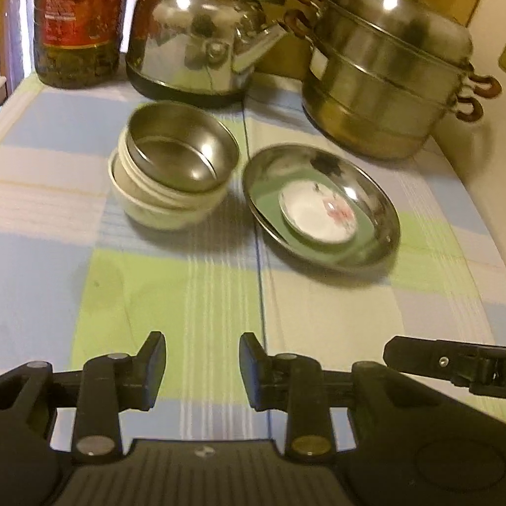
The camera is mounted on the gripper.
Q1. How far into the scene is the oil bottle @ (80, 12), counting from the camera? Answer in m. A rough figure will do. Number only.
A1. 0.44

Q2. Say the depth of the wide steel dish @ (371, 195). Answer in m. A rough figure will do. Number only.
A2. 0.47

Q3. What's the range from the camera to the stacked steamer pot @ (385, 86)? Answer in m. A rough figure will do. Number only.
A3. 0.46

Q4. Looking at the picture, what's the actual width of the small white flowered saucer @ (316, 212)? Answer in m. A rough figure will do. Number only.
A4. 0.10

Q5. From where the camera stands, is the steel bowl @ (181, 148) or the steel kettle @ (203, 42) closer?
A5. steel bowl

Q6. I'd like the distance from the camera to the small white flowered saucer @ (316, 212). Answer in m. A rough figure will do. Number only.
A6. 0.46

